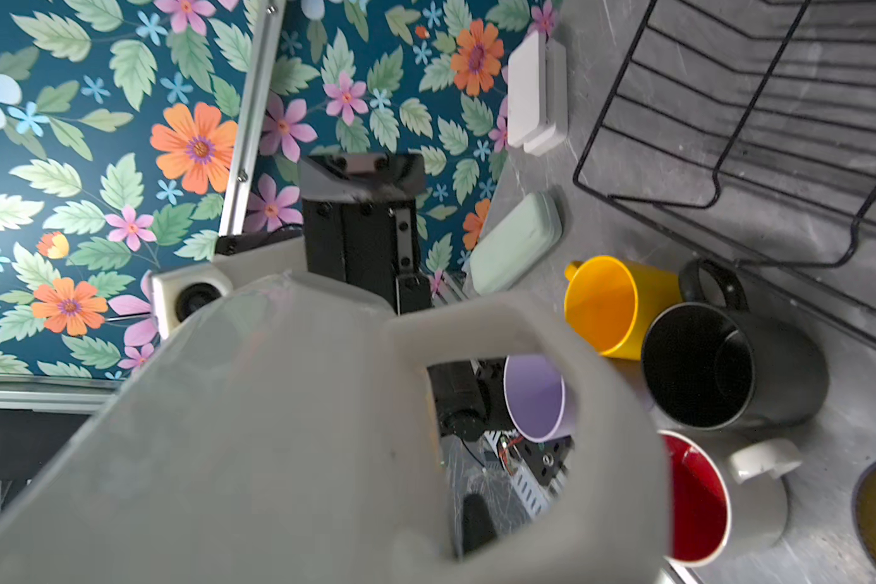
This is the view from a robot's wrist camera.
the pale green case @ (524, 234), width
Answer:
7.8 centimetres
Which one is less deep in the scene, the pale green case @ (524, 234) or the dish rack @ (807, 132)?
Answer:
The dish rack
